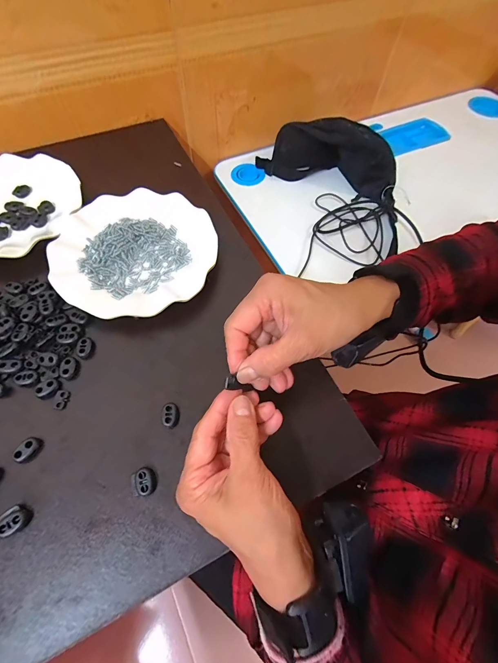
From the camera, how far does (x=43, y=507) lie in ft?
0.791

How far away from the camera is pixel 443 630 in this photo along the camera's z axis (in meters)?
0.179

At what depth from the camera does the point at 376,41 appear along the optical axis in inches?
25.62

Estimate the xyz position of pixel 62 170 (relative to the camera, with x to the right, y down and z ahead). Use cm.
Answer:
(-25.5, -22.0, 40.7)

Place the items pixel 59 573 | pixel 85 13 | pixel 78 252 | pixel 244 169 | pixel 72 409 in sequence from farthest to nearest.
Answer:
pixel 244 169 > pixel 85 13 > pixel 78 252 > pixel 72 409 > pixel 59 573

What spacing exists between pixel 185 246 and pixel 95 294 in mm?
116

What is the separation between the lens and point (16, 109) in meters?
0.433

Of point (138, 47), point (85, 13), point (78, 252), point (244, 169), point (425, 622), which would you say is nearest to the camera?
point (425, 622)

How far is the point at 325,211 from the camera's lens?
55.8 cm

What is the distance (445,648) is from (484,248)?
0.988 ft

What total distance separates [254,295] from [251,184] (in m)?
0.480

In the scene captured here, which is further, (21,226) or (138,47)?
(138,47)

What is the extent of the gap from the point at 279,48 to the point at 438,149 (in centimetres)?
40.1

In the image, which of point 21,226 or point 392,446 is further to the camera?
point 21,226

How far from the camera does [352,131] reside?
0.545 m

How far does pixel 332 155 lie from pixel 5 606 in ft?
2.352

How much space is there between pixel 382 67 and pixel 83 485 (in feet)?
3.372

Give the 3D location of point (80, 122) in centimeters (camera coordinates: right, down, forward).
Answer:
(-26.8, -33.2, 47.3)

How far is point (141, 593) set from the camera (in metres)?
0.219

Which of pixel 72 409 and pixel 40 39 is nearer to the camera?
pixel 72 409

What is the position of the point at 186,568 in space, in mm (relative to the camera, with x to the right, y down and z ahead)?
(-47, 179, 224)

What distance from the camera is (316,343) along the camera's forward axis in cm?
20.5

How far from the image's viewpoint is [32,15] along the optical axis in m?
0.376
